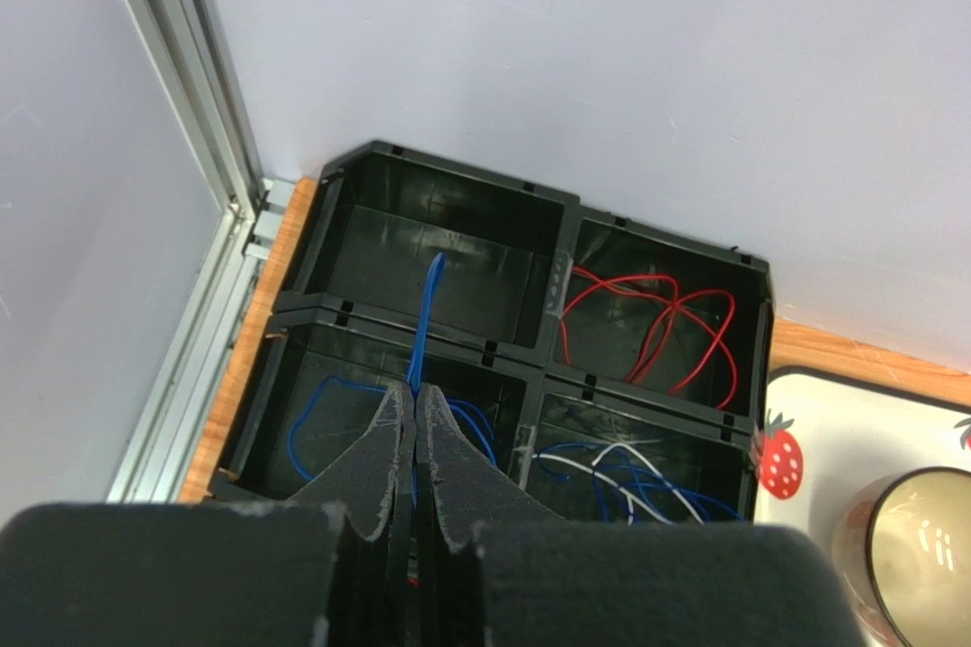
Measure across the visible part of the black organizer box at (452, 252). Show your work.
Actual size ≈ 18.1 cm
Edge pixels: (308, 222), (566, 276)
Size in pixels = sqrt((566 - 308)^2 + (276 - 222)^2) = 264 px
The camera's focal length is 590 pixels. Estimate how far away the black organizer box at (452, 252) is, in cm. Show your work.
Distance from the camera = focal length * actual size / size in pixels = 590 * 18.1 / 264 = 40.5 cm
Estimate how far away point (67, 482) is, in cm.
36.3
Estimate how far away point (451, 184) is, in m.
0.40
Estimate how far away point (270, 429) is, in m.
0.38
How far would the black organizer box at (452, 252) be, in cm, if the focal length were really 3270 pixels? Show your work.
Distance from the camera = focal length * actual size / size in pixels = 3270 * 18.1 / 264 = 224.2 cm
